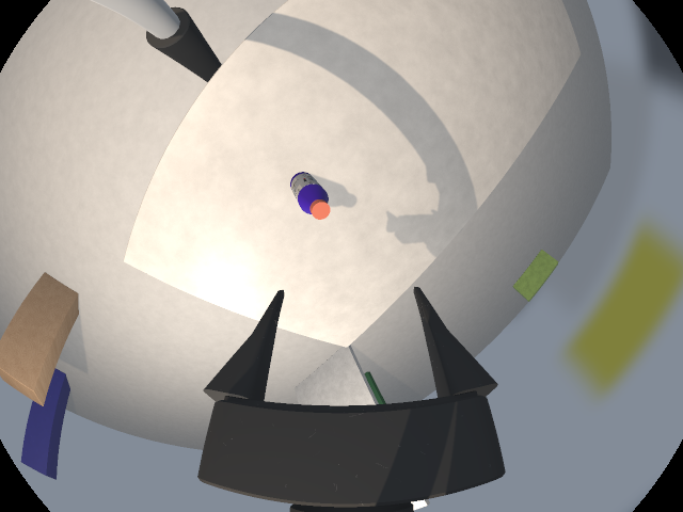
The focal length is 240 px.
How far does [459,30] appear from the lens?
37.0cm

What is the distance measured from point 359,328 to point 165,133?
113.5 cm

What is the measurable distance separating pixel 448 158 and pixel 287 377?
2.089 metres

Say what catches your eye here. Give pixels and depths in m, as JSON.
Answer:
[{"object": "bottle", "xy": [311, 195], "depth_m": 0.383}]

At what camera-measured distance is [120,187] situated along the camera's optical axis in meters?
0.764

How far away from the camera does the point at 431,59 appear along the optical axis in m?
0.409

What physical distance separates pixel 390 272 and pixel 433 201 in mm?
253

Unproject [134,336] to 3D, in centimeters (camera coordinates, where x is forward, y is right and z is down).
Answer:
(119.6, -145.9, 56.9)

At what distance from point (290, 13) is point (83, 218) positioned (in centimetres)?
134.8

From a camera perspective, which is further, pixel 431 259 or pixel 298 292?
pixel 431 259

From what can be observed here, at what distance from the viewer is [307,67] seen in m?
0.363

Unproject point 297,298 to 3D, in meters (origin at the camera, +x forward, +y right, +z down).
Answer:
(0.664, -0.125, 0.119)

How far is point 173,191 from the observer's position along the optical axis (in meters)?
0.401

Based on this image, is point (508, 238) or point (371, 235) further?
point (508, 238)

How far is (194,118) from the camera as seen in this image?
13.59 inches

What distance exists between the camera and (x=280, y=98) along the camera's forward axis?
0.383 m

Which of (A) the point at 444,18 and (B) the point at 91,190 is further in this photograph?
(B) the point at 91,190

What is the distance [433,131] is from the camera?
0.521 m
